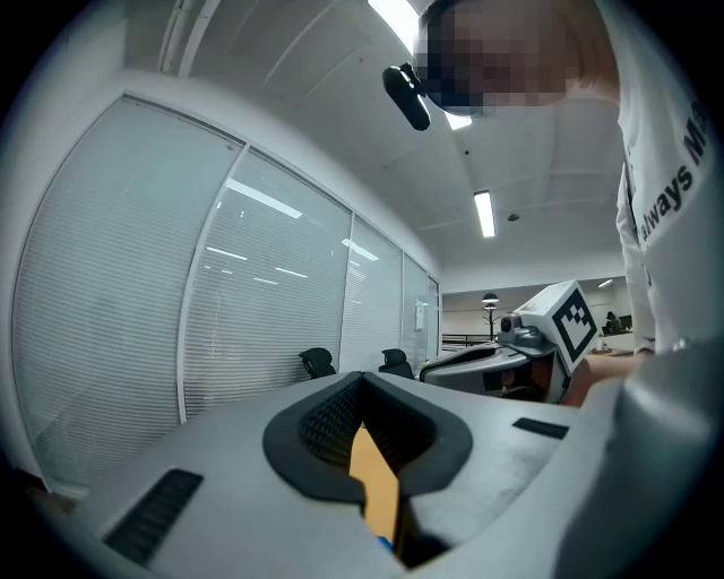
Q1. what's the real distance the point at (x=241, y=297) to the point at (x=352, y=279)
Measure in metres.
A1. Looks like 0.923 metres.

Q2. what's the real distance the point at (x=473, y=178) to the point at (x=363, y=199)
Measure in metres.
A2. Looks like 1.999 metres.

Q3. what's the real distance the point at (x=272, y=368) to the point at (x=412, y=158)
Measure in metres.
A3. Looks like 2.913 metres.

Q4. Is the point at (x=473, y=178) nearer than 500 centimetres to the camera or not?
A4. Yes.

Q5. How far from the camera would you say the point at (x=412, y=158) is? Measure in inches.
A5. Somewhere near 80.7 inches.

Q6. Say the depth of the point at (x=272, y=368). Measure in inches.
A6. About 36.8 inches from the camera.

